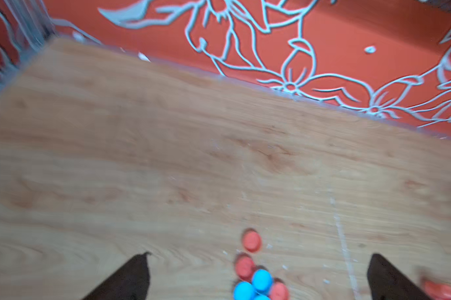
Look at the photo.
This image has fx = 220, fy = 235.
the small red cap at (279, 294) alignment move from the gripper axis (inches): 1.2 right / 8.3 down
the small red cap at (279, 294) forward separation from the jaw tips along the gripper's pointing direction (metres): 0.109
